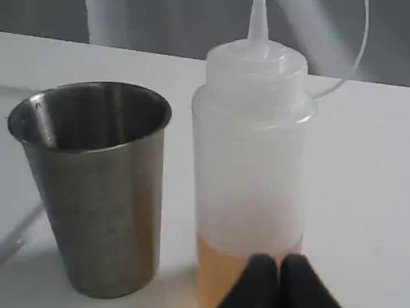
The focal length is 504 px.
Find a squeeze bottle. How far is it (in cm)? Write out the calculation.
Position in the image: (251, 162)
Edge pixels: (194, 153), (303, 149)
Apparent size = √((303 − 194)² + (153 − 149)²) = 109 px
Physical size ≈ 5.9 cm
Depth = focal length × physical size ÷ apparent size = 504 × 5.9 ÷ 109 = 27.3 cm
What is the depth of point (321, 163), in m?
0.509
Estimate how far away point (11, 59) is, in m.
0.658
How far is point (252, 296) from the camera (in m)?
0.093
